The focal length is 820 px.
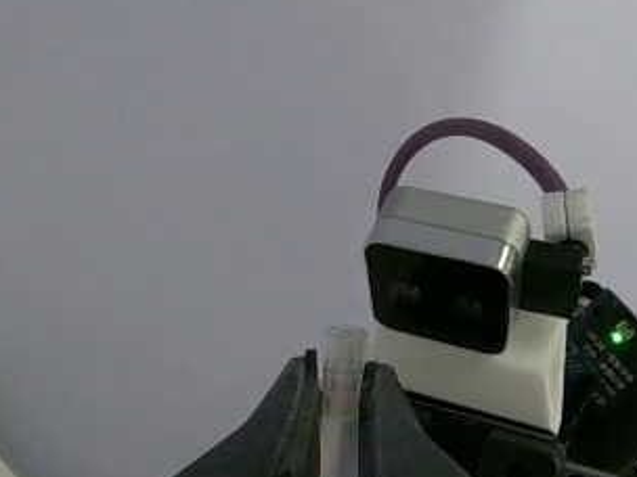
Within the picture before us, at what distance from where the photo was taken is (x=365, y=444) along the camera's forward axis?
10.0cm

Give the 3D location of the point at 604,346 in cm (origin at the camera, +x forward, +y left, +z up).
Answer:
(28.4, -10.2, -3.8)

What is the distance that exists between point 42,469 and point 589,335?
2.199ft

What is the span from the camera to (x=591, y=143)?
800 mm

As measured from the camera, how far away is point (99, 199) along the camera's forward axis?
791 millimetres

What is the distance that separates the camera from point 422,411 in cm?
22.7

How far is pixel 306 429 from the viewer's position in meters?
0.107

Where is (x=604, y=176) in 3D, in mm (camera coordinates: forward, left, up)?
(804, -286, 62)

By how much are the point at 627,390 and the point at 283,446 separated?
0.704 feet

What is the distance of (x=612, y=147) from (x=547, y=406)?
630 millimetres

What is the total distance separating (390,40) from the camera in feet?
2.573

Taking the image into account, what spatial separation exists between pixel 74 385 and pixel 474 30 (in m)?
0.517

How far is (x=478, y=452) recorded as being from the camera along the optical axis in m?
0.217

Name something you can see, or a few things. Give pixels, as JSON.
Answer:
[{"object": "clear pen cap", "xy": [342, 425]}]

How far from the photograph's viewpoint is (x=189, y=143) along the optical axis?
788 millimetres
